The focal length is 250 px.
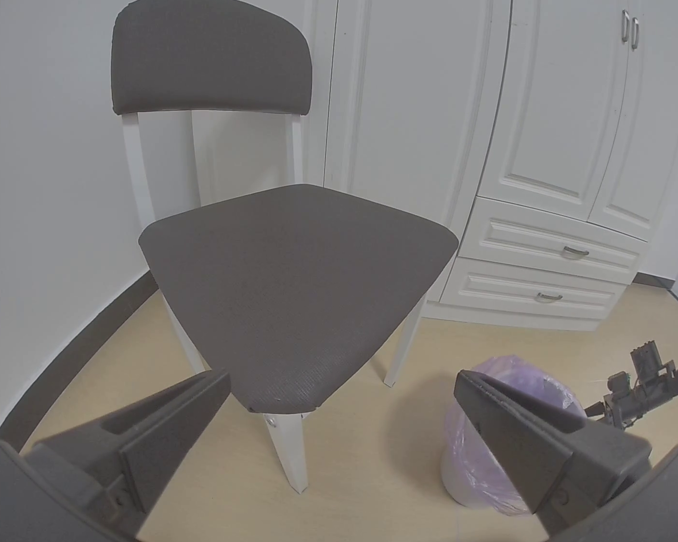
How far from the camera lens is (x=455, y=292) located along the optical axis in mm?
762

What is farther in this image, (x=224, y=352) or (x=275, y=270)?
(x=275, y=270)

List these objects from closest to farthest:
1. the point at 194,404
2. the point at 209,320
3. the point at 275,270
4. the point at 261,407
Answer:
the point at 194,404, the point at 261,407, the point at 209,320, the point at 275,270

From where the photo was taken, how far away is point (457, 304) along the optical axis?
78.6 cm

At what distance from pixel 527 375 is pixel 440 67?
0.681 metres

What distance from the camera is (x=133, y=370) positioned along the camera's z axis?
54.4 centimetres

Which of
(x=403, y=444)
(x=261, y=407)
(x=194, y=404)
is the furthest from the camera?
(x=403, y=444)

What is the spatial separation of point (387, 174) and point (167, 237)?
50.3 centimetres

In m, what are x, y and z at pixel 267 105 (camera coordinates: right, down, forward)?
(-0.136, -0.311, 0.401)

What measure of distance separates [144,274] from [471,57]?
3.770ft

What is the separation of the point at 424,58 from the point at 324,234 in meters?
0.479

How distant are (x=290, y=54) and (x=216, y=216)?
35.6 centimetres

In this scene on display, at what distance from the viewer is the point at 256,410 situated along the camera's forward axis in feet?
0.486

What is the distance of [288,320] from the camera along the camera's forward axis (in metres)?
0.197

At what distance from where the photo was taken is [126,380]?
51.4cm

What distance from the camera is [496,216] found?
1.963 ft

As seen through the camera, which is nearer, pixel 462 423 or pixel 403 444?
pixel 462 423

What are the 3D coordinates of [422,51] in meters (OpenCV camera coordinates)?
(0.187, -0.482, 0.415)

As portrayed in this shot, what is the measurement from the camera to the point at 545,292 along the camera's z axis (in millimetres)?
706

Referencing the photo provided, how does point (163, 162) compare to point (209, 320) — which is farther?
point (163, 162)

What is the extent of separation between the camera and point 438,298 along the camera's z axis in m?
0.784

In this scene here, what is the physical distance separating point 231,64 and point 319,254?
1.165 feet

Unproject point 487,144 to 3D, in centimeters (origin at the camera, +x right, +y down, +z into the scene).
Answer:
(36.2, -30.2, 50.5)
